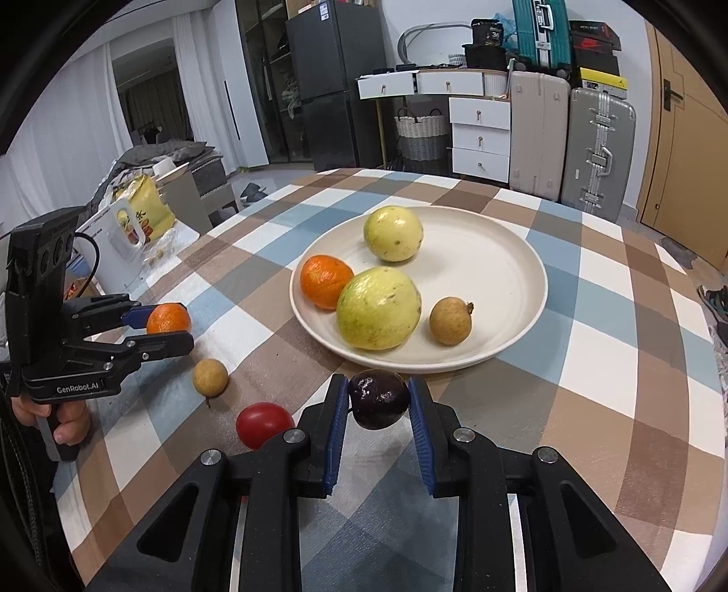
object width the small brown round fruit seen at (451, 323) - 3.1 centimetres
which nearer the small brown round fruit seen at (451, 323) vs the cream plate seen at (468, 257) - The small brown round fruit
